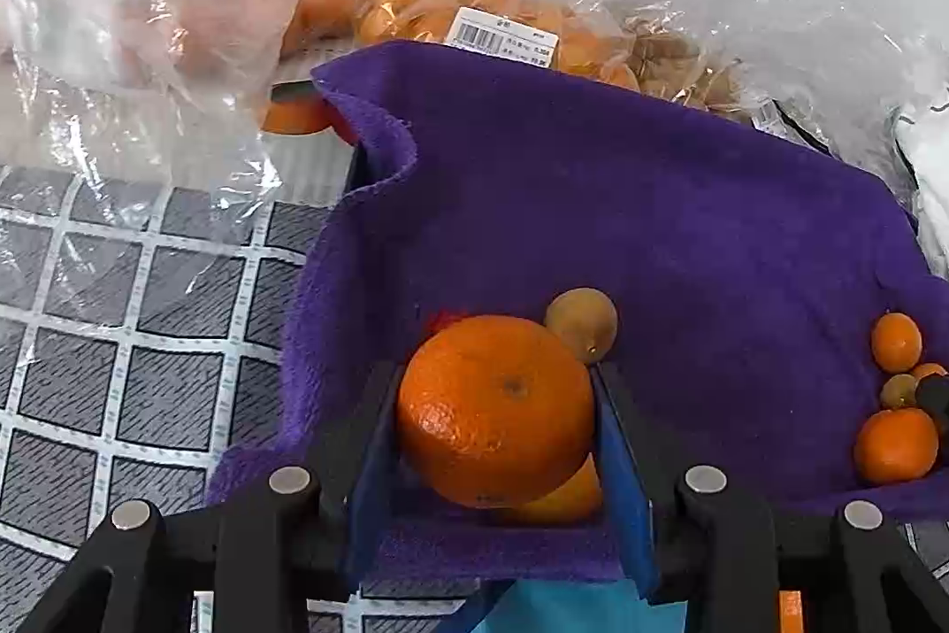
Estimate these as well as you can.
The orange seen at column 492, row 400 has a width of four centimetres.
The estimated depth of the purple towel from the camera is twenty-six centimetres.
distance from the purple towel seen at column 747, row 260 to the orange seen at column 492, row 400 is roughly twenty-one centimetres
